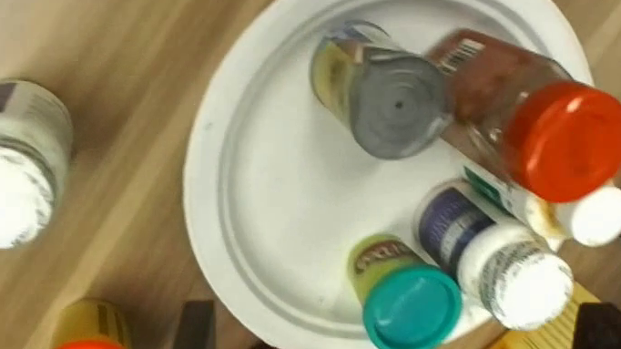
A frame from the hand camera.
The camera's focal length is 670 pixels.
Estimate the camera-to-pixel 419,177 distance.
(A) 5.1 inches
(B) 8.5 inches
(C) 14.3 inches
(C) 14.3 inches
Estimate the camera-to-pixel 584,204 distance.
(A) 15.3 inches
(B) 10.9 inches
(B) 10.9 inches
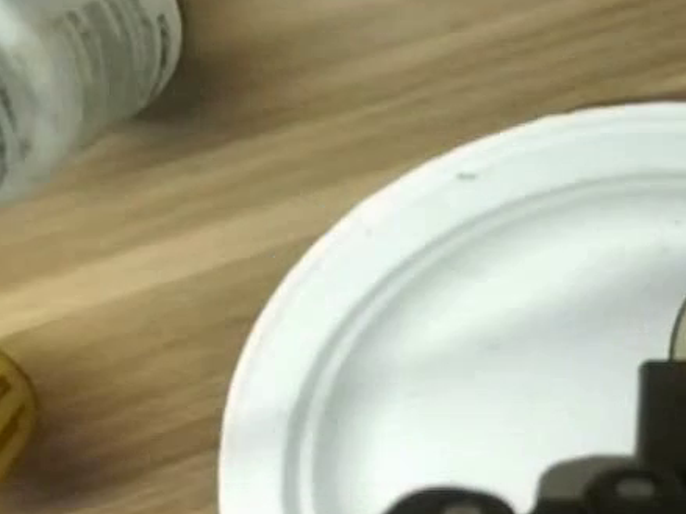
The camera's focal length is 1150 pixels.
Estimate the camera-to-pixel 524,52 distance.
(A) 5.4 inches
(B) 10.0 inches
(B) 10.0 inches
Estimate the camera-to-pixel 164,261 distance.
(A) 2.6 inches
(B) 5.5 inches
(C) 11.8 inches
(C) 11.8 inches
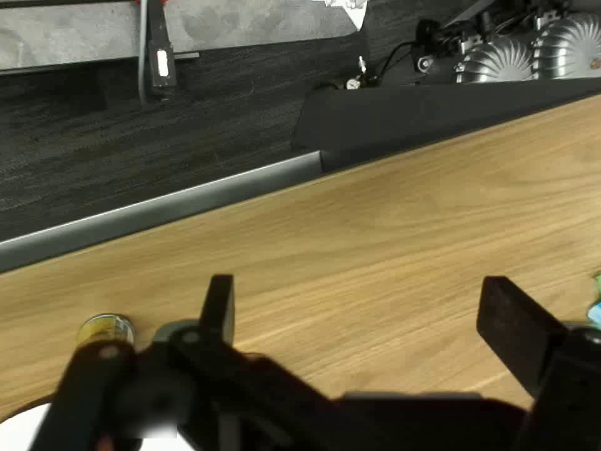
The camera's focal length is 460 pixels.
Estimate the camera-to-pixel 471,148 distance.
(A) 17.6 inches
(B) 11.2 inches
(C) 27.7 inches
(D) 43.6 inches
(A) 17.6 inches
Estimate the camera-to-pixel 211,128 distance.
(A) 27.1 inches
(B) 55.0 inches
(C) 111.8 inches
(B) 55.0 inches
